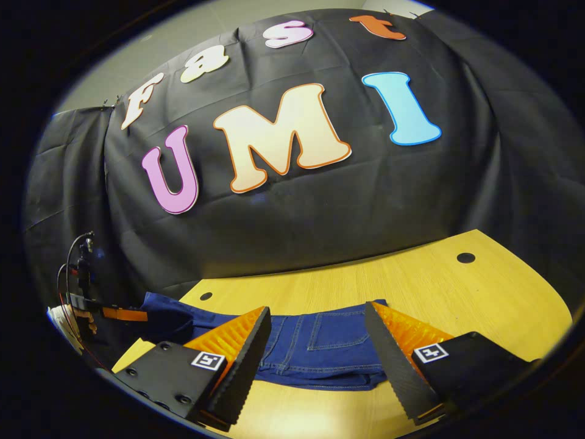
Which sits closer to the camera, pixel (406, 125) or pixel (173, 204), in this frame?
pixel (406, 125)
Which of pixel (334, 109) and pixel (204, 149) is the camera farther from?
pixel (204, 149)
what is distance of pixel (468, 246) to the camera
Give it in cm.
approximately 38.9 centimeters
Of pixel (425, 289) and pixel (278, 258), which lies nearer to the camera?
pixel (425, 289)
